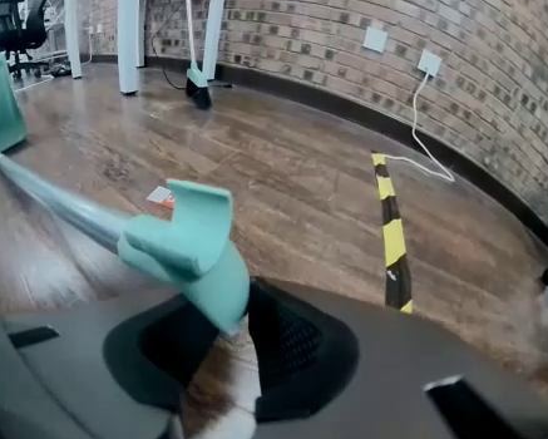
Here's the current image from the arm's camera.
**please estimate depth for the spot at [68, 141]
[inches] Reply in plain English.**
The distance from the camera to the spot at [68, 141] is 9.1 inches.

**Of the spot at [374, 146] and the spot at [245, 195], which lies nearer to the camera? Reply in plain English.**
In the depth comparison of the spot at [374, 146] and the spot at [245, 195], the closer one is the spot at [245, 195].

**The spot at [400, 90] and the spot at [105, 31]: which of them is farther from the lens? Reply in plain English.**
For the spot at [400, 90] versus the spot at [105, 31], the deeper object is the spot at [105, 31].

